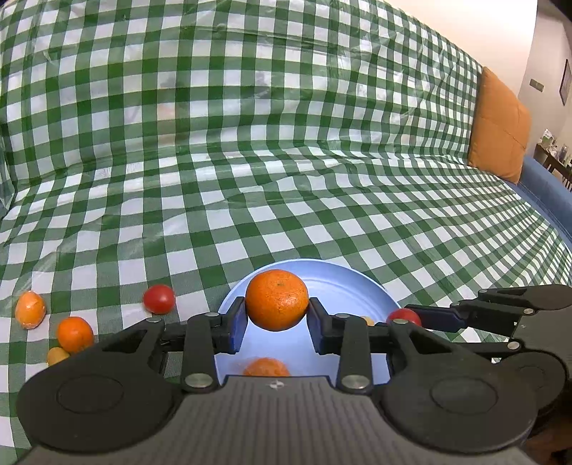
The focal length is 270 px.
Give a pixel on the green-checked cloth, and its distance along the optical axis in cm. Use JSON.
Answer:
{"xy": [286, 161], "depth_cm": 48.9}

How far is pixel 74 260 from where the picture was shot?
25.5 centimetres

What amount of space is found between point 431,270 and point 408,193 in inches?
8.77

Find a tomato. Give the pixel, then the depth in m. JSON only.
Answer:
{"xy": [159, 299], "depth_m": 0.240}

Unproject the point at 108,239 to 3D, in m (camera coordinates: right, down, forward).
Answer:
(-0.220, 0.001, 0.292)

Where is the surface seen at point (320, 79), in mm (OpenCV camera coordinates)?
(89, -339, 491)

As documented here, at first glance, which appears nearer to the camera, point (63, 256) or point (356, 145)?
point (63, 256)

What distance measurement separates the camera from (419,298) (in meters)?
0.315

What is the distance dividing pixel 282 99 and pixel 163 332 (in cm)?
51.3

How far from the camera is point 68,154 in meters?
0.351

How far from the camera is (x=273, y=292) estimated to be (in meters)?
0.138

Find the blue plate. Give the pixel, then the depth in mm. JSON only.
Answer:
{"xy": [358, 286], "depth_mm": 292}

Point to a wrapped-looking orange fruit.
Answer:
(30, 309)

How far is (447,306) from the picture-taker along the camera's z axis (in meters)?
0.312

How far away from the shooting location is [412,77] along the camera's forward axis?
1.870 ft

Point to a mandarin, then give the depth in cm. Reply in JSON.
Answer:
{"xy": [277, 299], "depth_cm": 13.6}

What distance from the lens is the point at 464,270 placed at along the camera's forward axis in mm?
369

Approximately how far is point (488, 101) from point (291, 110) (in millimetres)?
848

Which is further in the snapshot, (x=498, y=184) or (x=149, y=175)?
(x=498, y=184)

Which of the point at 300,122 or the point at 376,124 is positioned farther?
the point at 376,124

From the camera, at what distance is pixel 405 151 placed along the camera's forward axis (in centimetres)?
68.1

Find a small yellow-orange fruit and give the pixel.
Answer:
[367,320]

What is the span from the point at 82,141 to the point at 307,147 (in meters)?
0.465
